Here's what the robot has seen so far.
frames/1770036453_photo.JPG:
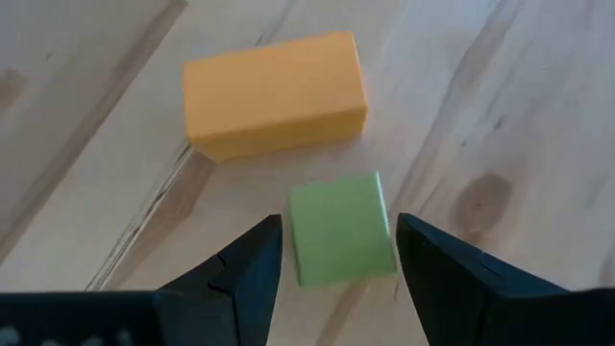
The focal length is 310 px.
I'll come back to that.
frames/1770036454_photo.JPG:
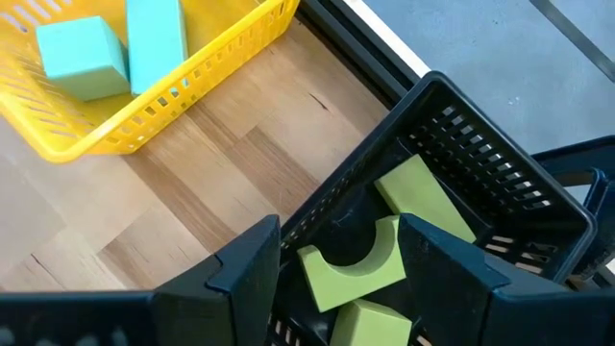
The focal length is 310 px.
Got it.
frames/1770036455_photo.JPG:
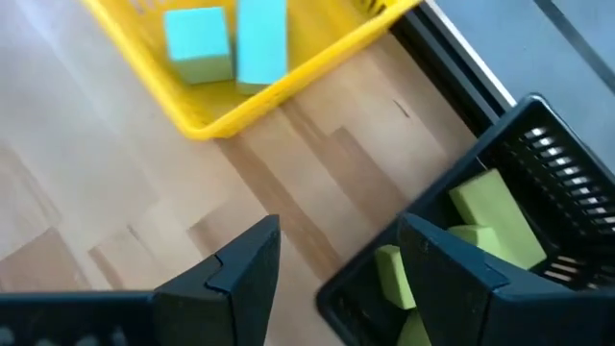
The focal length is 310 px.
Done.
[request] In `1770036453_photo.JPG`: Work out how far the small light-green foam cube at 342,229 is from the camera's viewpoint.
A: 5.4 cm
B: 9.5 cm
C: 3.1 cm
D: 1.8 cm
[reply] B
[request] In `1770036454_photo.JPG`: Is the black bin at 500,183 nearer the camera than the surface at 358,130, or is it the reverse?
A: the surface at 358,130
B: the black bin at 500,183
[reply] B
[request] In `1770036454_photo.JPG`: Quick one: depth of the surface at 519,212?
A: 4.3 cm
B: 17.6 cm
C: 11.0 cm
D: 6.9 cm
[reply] B
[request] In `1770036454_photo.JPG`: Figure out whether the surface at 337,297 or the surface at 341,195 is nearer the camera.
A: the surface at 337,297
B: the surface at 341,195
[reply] A
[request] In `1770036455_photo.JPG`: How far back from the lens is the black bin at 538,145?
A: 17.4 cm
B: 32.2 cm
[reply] A
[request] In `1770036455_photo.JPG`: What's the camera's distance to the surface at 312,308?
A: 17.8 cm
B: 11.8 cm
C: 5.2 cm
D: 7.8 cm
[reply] A
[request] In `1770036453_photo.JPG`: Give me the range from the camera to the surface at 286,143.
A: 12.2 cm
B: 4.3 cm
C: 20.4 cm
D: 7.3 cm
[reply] A
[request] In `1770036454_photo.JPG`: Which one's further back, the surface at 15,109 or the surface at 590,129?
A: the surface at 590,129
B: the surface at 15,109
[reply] A
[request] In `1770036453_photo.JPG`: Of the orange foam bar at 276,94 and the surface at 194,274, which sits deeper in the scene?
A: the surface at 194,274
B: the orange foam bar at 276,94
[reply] B
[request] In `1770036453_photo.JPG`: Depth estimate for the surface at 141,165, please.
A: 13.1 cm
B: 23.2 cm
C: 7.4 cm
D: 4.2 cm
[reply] A
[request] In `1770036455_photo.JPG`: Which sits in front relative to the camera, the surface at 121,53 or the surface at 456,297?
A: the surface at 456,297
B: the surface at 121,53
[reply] A
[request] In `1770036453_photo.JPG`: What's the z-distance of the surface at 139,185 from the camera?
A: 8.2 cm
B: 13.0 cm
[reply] B
